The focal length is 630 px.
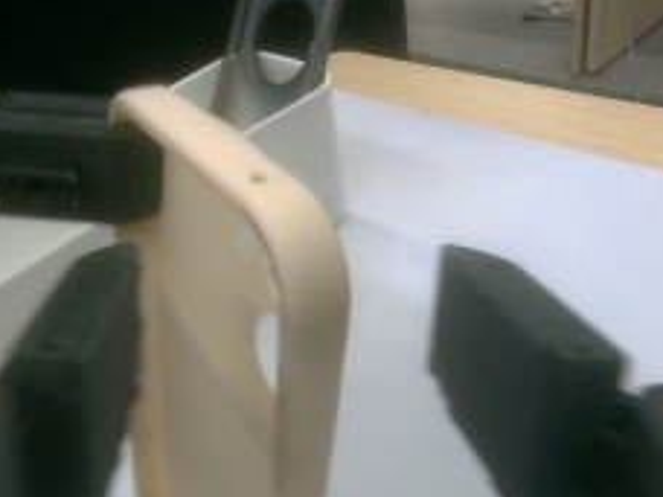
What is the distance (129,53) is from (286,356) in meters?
0.995

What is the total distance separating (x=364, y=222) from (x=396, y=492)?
7.04 inches

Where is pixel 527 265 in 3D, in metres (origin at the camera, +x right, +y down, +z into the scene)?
(0.100, 0.009, 0.348)

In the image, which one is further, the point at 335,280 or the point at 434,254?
the point at 434,254

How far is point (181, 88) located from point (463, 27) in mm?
2043

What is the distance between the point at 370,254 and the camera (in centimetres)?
37.5

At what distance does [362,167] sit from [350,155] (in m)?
0.019

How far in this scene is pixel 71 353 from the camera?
0.067 meters

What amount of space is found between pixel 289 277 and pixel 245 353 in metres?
0.038

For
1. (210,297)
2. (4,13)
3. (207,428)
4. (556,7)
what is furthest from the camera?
(556,7)

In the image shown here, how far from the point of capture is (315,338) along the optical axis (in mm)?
99

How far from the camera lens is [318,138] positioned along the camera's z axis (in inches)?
13.86

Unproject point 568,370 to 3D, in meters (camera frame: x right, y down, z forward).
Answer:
(0.025, 0.013, 0.073)

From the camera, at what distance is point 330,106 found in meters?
0.349

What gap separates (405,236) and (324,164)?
2.56 inches

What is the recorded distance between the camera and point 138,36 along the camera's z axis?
988mm

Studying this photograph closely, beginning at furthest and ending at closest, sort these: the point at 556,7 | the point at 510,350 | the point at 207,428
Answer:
the point at 556,7
the point at 207,428
the point at 510,350

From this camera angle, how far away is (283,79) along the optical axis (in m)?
0.380

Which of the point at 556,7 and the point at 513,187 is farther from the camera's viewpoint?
the point at 556,7

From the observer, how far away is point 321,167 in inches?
14.30

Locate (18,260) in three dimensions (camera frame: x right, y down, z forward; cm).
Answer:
(-18.6, 0.7, 35.3)

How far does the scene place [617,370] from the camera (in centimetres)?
7.4

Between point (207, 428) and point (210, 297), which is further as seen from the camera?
point (207, 428)
